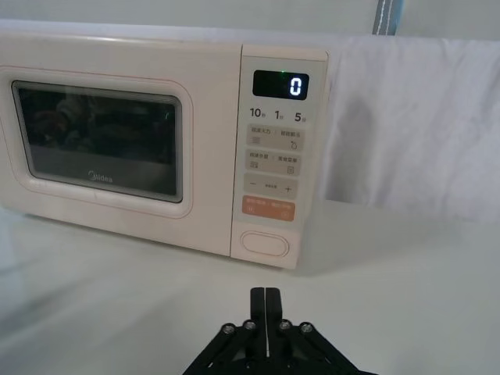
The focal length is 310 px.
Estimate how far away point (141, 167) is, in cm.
37.0
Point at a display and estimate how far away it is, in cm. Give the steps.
Location: (283, 85)
Endpoints: (253, 82), (307, 87)
Span in the image = √((307 − 253)² + (87 − 82)²) = 54 px
True span ≈ 5.1 cm
Depth = focal length × true span ÷ span in the image = 310 × 5.1 ÷ 54 = 29.3 cm
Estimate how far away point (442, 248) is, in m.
0.457
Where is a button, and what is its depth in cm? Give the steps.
Location: (259, 242)
Endpoints: (241, 239), (288, 247)
Span in the image = √((288 − 241)² + (247 − 239)²) = 48 px
True span ≈ 5.5 cm
Depth = focal length × true span ÷ span in the image = 310 × 5.5 ÷ 48 = 35.5 cm
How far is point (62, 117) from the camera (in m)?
0.367
